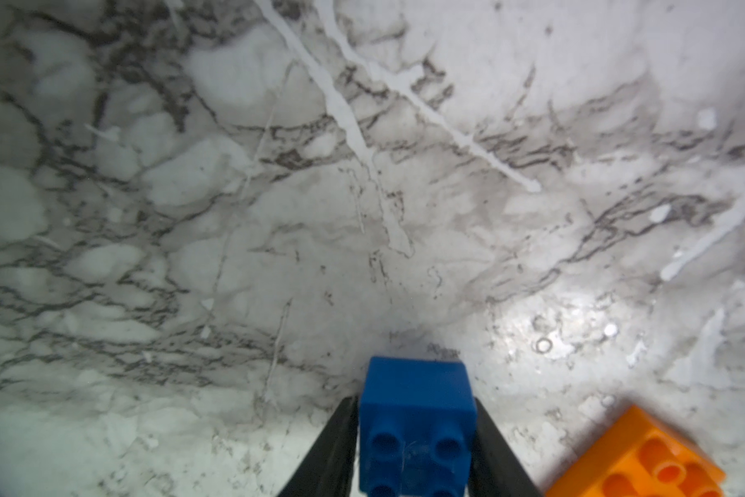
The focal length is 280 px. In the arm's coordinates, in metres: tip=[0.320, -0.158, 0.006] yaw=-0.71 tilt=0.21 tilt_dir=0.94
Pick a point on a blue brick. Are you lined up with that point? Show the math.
Blue brick: at (417, 430)
Where the gripper would land: (404, 410)
Error right in the picture ≈ 0.004 m
Error up in the picture ≈ 0.014 m (measured parallel to the ground, though from here the point appears below the landing spot)
Picture right, in the arm's axes = (cos(yaw), sin(yaw)) = (cos(-0.71), sin(-0.71)) = (0.758, -0.652)
Picture up, in the arm's axes = (-sin(yaw), cos(yaw)) = (0.652, 0.758)
Move = error right × picture right + error up × picture up = 0.004 × (0.758, -0.652) + 0.014 × (0.652, 0.758) = (0.012, 0.008) m
Target = tip + move = (0.320, -0.158) + (0.012, 0.008) = (0.332, -0.150) m
Distance to move = √(0.012² + 0.008²) = 0.014 m
Lined up (within 0.02 m)? 0.014 < 0.02, so yes
